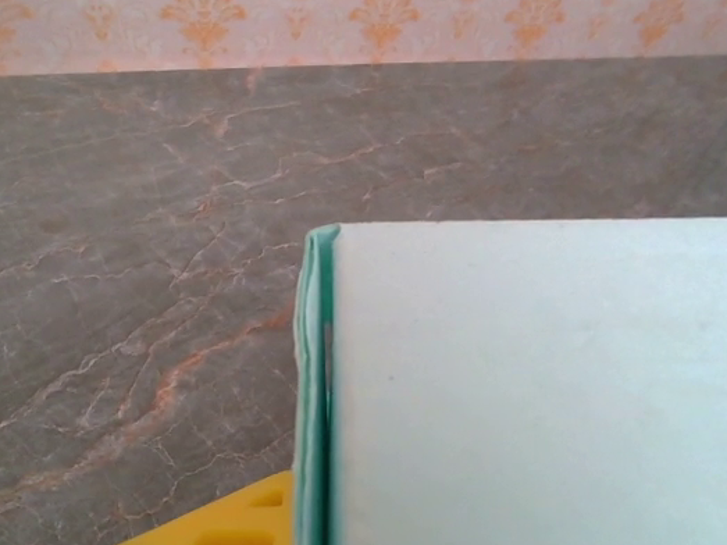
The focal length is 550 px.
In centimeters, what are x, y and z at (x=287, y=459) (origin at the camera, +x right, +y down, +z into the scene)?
(-2.9, 7.2, 20.5)

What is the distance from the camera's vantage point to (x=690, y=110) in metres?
0.50

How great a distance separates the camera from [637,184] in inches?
15.55

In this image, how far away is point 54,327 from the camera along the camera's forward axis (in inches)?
8.95

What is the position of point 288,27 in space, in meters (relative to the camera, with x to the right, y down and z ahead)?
(-0.058, -0.188, 0.424)

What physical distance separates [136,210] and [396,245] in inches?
10.32

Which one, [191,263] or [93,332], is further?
[191,263]

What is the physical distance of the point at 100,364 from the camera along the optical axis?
219 millimetres

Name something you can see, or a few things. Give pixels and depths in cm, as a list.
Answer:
- card [542, 408]: 5.1 cm

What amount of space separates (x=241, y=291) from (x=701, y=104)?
465 millimetres

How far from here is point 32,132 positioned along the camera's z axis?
0.32 meters

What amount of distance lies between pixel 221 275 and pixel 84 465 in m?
0.11

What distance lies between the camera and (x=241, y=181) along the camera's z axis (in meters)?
0.32

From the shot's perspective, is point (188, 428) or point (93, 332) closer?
point (188, 428)

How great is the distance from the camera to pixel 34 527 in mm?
171

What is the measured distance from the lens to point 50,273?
0.813ft

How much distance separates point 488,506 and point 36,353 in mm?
226

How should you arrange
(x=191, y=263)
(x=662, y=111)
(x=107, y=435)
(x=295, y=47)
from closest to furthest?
(x=107, y=435) → (x=191, y=263) → (x=295, y=47) → (x=662, y=111)
